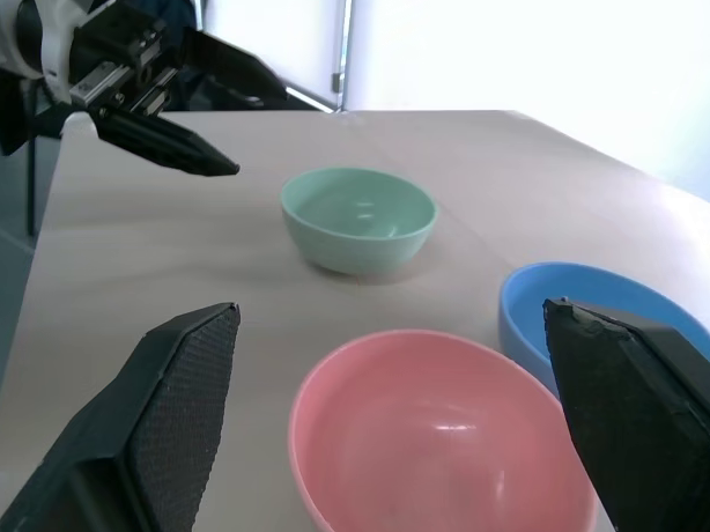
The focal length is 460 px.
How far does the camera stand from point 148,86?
0.264m

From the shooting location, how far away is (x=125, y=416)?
6.0 centimetres

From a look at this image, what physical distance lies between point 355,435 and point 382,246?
139 millimetres

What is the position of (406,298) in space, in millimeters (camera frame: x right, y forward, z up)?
(40, 357, -26)

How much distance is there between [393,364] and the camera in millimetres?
245

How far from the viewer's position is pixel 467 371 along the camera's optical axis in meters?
0.250

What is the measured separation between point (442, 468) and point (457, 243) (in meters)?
0.243

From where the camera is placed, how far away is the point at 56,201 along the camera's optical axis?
40.9cm

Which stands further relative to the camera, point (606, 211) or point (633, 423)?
point (606, 211)

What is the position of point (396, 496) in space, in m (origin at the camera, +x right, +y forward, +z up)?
(0.020, 0.225, -0.115)

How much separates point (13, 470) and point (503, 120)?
0.798 m

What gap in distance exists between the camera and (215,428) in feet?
0.279

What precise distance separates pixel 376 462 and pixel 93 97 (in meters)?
0.239

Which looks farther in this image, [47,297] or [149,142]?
[47,297]

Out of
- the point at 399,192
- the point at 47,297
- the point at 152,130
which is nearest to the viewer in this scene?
the point at 152,130

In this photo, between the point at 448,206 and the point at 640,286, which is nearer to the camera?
the point at 640,286

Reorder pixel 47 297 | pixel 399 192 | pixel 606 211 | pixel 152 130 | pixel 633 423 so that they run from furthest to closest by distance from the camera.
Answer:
pixel 606 211
pixel 399 192
pixel 47 297
pixel 152 130
pixel 633 423

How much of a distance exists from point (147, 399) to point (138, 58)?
246mm

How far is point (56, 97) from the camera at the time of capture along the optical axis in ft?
0.810

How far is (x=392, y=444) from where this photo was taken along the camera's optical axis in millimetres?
242

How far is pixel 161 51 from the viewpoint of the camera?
26.6 centimetres

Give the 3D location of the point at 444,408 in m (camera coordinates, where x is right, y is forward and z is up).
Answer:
(0.049, 0.251, -0.079)

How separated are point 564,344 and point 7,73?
0.328 meters
